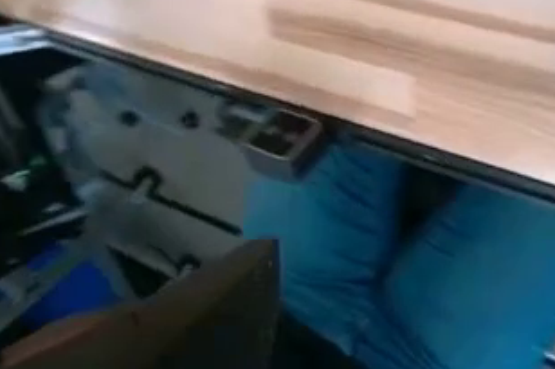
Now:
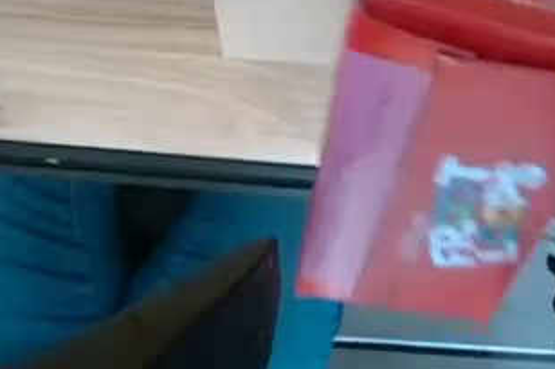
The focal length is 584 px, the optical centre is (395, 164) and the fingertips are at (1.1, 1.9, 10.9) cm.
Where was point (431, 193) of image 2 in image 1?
out of view
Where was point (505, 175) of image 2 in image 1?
out of view
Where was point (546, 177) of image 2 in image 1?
out of view
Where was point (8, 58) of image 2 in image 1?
[431, 92]
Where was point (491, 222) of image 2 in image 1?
out of view
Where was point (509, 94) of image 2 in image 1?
out of view
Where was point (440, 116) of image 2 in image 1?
out of view
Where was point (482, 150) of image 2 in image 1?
out of view
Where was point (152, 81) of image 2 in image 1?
[516, 123]
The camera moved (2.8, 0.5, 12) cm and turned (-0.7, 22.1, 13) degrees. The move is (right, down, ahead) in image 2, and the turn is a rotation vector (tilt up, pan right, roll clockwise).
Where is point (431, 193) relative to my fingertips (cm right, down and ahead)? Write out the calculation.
Match in image 1: out of view, so can't triangulate
Depth by eye ≈ 10.3 cm
Right of the camera = (x - centre x) * depth / focal length = (431 - 395) * 10.3 / 584 = 0.6 cm
Down from the camera = (y - centre y) * depth / focal length = (193 - 164) * 10.3 / 584 = 0.5 cm
From the fingertips = (right, down, depth) - fingertips = (0.6, 0.5, 10.3) - (1.1, 1.9, 10.9) = (-0.5, -1.4, -0.6) cm
Between the fingers? maybe
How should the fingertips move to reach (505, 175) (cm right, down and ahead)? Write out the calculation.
Match in image 1: out of view, so can't triangulate
Depth by eye ≈ 10.0 cm
Right of the camera = (x - centre x) * depth / focal length = (505 - 395) * 10.0 / 584 = 1.9 cm
Down from the camera = (y - centre y) * depth / focal length = (175 - 164) * 10.0 / 584 = 0.2 cm
From the fingertips = (right, down, depth) - fingertips = (1.9, 0.2, 10.0) - (1.1, 1.9, 10.9) = (0.8, -1.7, -0.9) cm
Between the fingers? no
